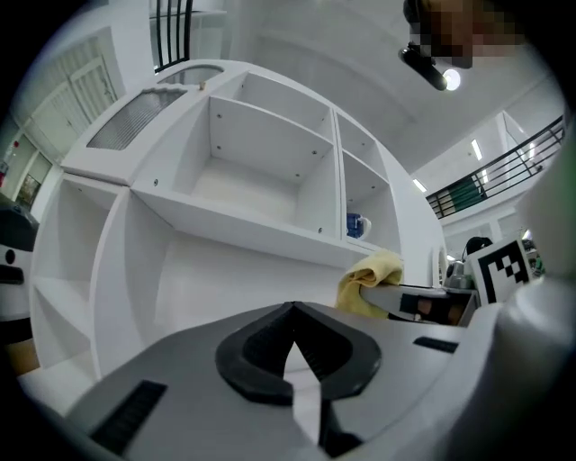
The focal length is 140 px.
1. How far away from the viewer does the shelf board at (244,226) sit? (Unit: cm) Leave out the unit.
23.2
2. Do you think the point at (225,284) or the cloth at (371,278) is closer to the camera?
cloth at (371,278)
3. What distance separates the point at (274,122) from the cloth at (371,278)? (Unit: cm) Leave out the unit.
42.3
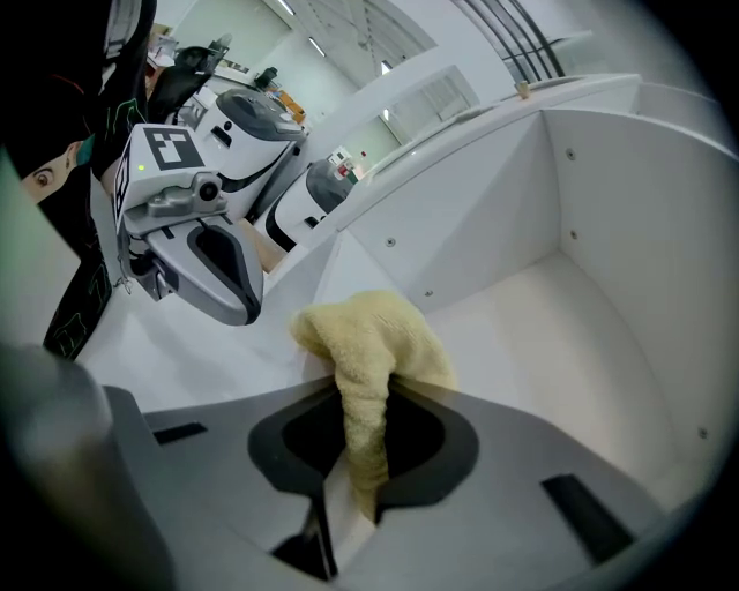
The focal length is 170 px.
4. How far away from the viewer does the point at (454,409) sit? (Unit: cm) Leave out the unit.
5.9
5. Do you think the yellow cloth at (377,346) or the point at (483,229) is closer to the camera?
yellow cloth at (377,346)
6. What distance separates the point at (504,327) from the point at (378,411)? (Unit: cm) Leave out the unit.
26.3
